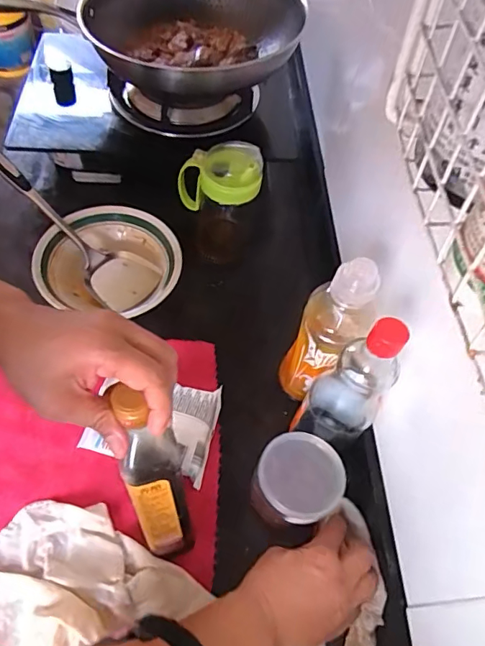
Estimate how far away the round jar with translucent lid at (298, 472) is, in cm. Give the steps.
Endpoints: (252, 478), (346, 478)
Real size ≈ 10.1 cm
Apparent size = 346 - 252 = 94 px
Focal length ≈ 490 px
Distance = focal length · real size / apparent size = 490 · 10.1 / 94 = 52.6 cm
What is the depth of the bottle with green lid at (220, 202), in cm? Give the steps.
Endpoints: (220, 143), (220, 264)
Real size ≈ 17.3 cm
Apparent size = 264 - 143 = 121 px
Distance = focal length · real size / apparent size = 490 · 17.3 / 121 = 70.1 cm
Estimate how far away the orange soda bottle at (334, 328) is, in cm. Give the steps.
Endpoints: (379, 274), (278, 377)
Real size ≈ 15.5 cm
Apparent size = √((379 - 278)² + (377 - 274)²) = 144 px
Distance = focal length · real size / apparent size = 490 · 15.5 / 144 = 52.7 cm
